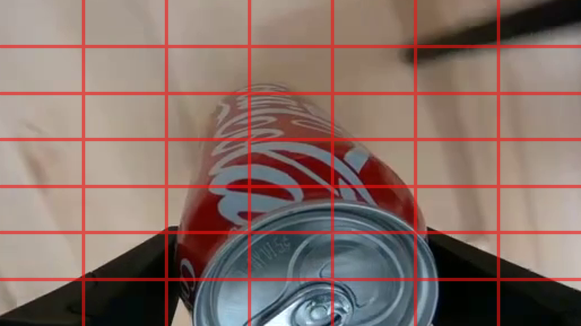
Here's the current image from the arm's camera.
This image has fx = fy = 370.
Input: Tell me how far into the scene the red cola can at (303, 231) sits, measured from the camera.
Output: around 7.1 centimeters
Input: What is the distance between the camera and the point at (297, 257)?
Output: around 7.2 centimeters
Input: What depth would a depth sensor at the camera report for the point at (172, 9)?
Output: around 17.9 centimeters
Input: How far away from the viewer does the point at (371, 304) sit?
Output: around 7.8 centimeters
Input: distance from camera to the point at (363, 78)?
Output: around 19.3 centimeters
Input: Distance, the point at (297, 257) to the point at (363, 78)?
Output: around 14.1 centimeters
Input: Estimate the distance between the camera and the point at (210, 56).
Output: around 18.5 centimeters
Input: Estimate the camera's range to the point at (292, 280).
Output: around 7.3 centimeters
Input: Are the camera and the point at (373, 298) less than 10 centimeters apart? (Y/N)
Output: Y
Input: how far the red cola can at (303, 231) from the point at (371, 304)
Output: around 2.3 centimeters
